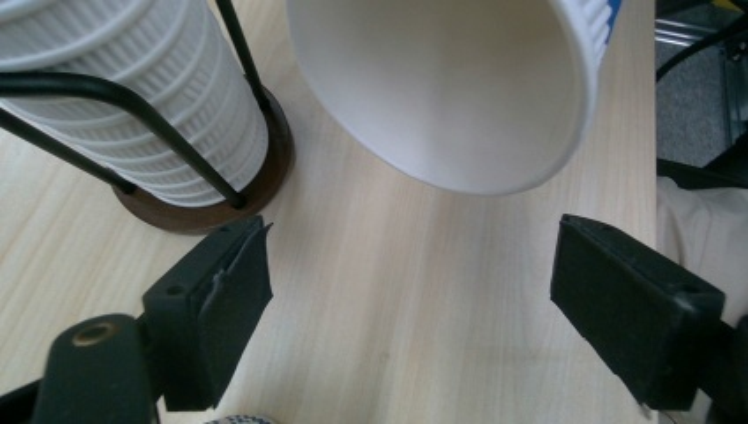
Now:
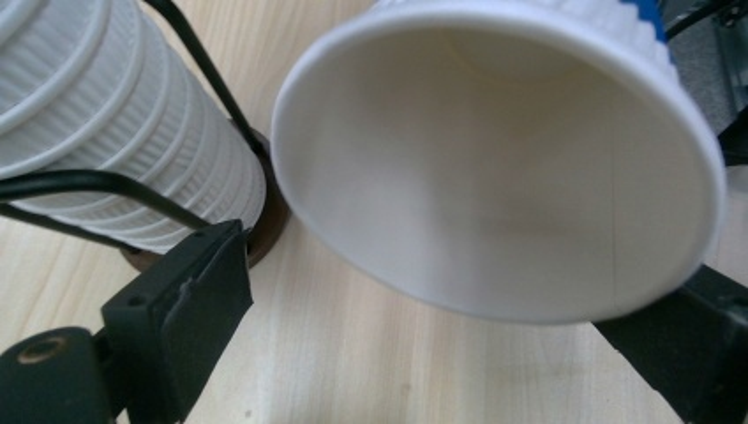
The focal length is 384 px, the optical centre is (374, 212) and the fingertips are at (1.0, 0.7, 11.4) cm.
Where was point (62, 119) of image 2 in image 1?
[78, 16]
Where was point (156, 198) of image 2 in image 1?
[163, 125]
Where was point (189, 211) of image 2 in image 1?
[193, 148]
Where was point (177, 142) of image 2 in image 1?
[188, 70]
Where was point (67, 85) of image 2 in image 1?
out of view
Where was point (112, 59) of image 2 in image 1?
out of view
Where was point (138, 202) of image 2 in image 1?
[144, 125]
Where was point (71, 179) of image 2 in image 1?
[79, 84]
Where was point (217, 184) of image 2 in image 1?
[222, 127]
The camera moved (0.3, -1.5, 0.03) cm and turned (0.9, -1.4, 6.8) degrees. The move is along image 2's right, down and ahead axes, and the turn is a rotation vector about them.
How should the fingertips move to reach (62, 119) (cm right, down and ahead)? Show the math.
Same point in image 1: (78, 16)
Lens distortion: small
Corrected for the turn = (78, 16) rotated by (-0.9, 1.4, -6.8) degrees = (75, 62)
Parallax in y = 62 - 119 = -57 px
Pixels from centre = 62 - 212 = -150 px
Depth = (focal length · move down - pixels from centre · move ahead) / parallax = (384 · (-1.5) - (-150) · 0.03) / (-57) = (-576 - (-4.5)) / (-57) = -571.5 / (-57) = 10.0 cm
Right of the camera = (x - centre x) · depth / focal length = (62 - 374) · 10.0 / 384 = -8.1 cm
Down from the camera = (y - centre y) · depth / focal length = (119 - 212) · 10.0 / 384 = -2.4 cm
From the fingertips = (right, down, depth) - fingertips = (-8.1, -2.4, 10.0) - (1.0, 0.7, 11.4) = (-9.1, -3.1, -1.4) cm
Would closing now pinch that exact spot? no
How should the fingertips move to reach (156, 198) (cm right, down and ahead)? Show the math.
Same point in image 1: (163, 125)
Lens distortion: small
Corrected for the turn = (163, 125) rotated by (-0.9, 1.4, -6.8) degrees = (167, 157)
Parallax in y = 157 - 198 = -41 px
Pixels from centre = 157 - 212 = -55 px
Depth = (focal length · move down - pixels from centre · move ahead) / parallax = (384 · (-1.5) - (-55) · 0.03) / (-41) = (-576 - (-1.65)) / (-41) = -574.35 / (-41) = 14.0 cm
Right of the camera = (x - centre x) · depth / focal length = (156 - 374) · 14.0 / 384 = -7.9 cm
Down from the camera = (y - centre y) · depth / focal length = (198 - 212) · 14.0 / 384 = -0.5 cm
From the fingertips = (right, down, depth) - fingertips = (-7.9, -0.5, 14.0) - (1.0, 0.7, 11.4) = (-8.9, -1.2, 2.6) cm
Would closing now pinch that exact spot? no
